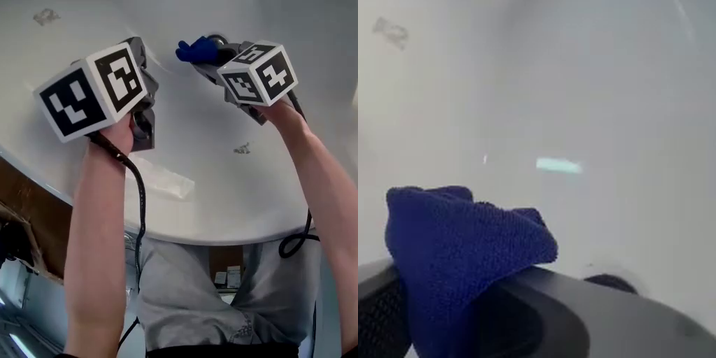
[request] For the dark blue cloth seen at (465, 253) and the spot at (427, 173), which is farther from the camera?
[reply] the spot at (427, 173)
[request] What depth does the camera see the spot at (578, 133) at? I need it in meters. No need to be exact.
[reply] 0.26 meters
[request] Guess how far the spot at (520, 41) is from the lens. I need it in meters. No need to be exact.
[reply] 0.40 meters
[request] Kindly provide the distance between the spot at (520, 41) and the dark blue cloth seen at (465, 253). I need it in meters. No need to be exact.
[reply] 0.44 meters
